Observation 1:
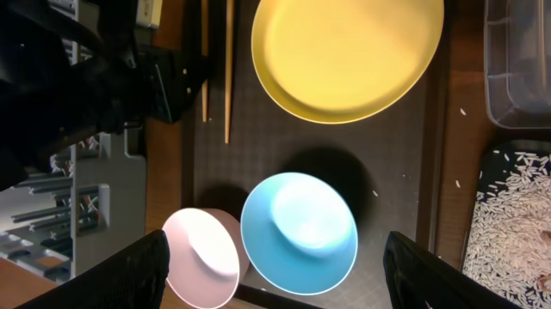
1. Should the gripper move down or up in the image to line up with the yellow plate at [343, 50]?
up
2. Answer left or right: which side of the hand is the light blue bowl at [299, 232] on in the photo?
right
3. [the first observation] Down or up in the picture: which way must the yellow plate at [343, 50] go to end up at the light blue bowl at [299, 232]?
down
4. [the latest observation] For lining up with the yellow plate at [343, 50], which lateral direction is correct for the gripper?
right
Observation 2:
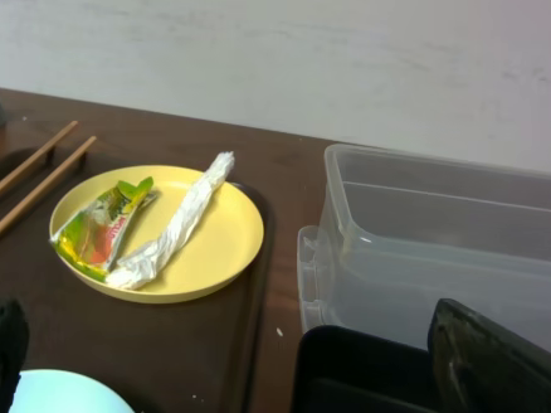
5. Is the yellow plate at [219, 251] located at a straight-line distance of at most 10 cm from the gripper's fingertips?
no
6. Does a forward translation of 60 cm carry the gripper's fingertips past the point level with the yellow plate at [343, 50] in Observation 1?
yes
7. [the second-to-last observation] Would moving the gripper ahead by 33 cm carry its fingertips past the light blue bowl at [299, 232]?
yes
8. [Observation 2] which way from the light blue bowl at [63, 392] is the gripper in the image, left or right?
right
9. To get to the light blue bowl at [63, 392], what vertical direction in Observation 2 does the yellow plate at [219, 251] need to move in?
down
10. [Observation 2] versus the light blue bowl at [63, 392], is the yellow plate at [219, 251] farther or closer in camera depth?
farther
